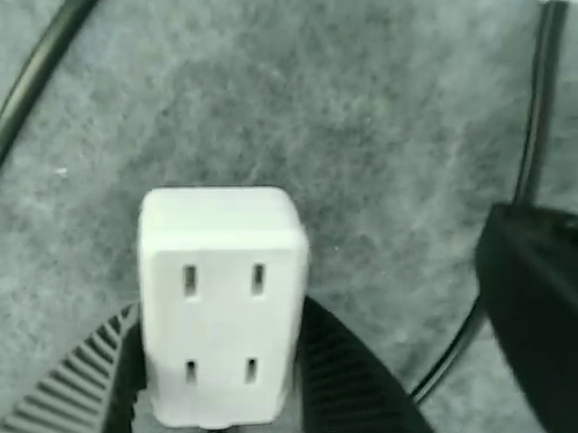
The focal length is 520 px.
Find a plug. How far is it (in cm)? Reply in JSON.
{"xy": [222, 250], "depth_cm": 9.2}
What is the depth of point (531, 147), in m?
0.125
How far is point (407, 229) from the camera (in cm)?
13.0
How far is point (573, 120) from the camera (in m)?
0.128
